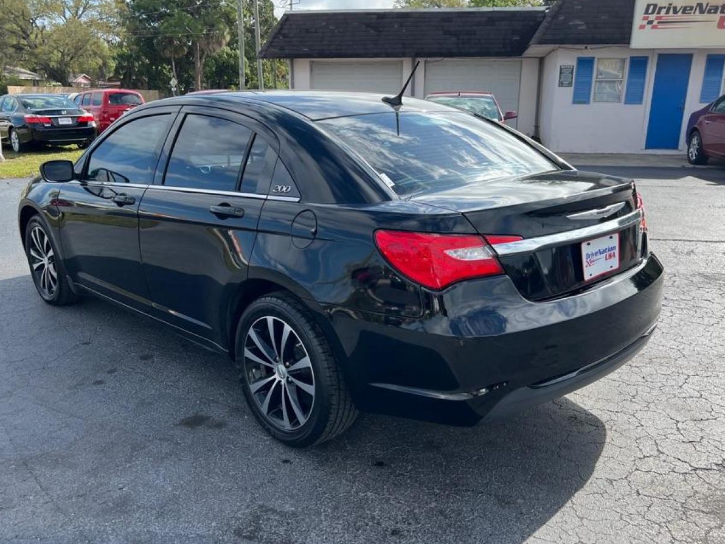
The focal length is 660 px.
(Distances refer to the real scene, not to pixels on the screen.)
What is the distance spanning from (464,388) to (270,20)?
67.5 meters

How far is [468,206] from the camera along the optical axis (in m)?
2.70

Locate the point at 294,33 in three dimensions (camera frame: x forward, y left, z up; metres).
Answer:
(21.56, 2.19, 7.68)

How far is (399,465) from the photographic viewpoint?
10.0 feet

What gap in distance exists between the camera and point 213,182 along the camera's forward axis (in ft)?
11.5

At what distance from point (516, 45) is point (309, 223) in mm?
19176

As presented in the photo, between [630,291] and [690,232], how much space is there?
5340mm

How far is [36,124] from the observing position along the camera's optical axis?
16.7 meters

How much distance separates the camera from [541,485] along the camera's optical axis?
2882mm

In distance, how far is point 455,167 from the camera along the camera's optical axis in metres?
3.30

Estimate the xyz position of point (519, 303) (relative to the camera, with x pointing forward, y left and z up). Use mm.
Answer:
(2616, -618, -127)

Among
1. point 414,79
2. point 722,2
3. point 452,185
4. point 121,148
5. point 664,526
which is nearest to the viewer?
point 664,526

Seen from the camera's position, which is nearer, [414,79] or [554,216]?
[554,216]

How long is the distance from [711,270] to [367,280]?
15.6ft

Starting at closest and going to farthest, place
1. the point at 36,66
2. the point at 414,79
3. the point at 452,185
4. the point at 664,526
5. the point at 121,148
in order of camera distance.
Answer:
the point at 664,526
the point at 452,185
the point at 121,148
the point at 414,79
the point at 36,66

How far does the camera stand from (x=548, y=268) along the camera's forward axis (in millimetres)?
2728

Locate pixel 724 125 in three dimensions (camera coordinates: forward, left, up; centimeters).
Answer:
(1281, -691, 280)

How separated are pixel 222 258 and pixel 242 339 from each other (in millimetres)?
421

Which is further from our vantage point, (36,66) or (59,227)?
(36,66)

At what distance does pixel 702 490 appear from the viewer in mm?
2833

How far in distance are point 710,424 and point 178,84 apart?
59223mm

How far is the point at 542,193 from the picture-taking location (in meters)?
2.93

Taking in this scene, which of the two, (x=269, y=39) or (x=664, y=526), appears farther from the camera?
(x=269, y=39)
